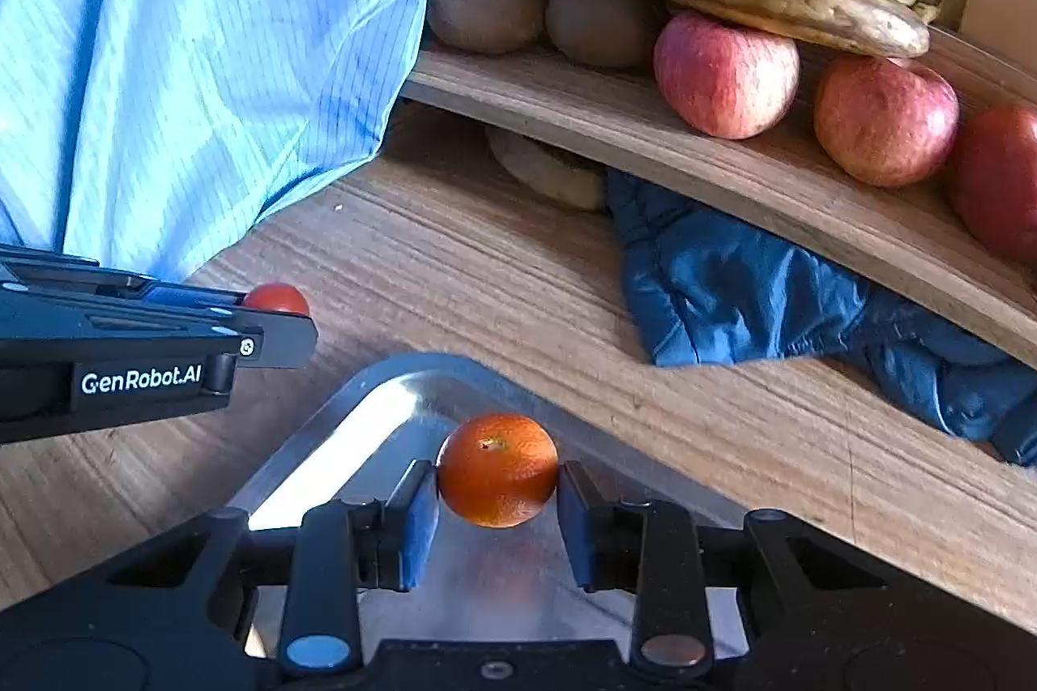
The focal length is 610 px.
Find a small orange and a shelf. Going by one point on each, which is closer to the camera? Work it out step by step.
Small orange: at (497, 468), depth ~ 13.5 cm
Shelf: at (734, 163), depth ~ 24.0 cm
Depths: 13.5 < 24.0
Closer: small orange
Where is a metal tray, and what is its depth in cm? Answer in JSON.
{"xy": [361, 422], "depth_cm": 22.4}
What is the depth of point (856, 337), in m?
0.233
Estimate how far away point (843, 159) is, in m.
0.226
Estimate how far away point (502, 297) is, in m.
0.280
